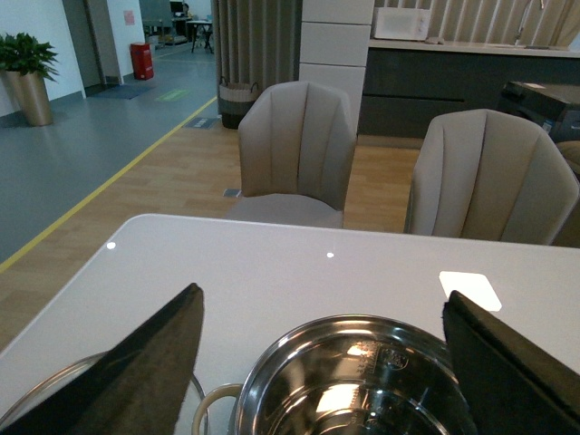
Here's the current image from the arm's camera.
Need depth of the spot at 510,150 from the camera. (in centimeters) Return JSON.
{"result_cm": 106.3}
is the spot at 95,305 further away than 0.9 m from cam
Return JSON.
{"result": false}
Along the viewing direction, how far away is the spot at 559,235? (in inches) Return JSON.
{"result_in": 42.9}
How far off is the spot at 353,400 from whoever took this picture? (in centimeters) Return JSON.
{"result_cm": 38.5}
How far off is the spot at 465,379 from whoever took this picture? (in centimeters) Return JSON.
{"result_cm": 9.1}
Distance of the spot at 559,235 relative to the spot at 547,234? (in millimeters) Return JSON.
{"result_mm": 84}
